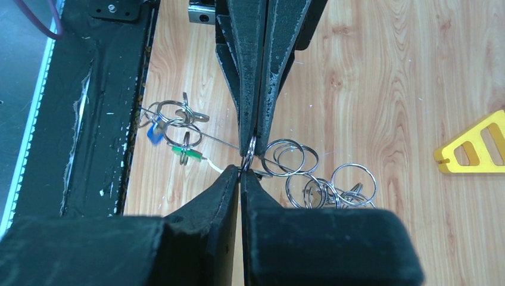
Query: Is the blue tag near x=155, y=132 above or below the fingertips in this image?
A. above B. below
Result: A. above
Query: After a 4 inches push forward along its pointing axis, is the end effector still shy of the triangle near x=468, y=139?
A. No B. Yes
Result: B. Yes
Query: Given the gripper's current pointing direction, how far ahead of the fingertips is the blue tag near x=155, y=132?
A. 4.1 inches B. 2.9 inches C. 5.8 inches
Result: C. 5.8 inches
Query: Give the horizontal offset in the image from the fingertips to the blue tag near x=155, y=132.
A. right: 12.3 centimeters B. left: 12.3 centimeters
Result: B. left: 12.3 centimeters
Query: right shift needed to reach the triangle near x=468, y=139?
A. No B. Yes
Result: B. Yes
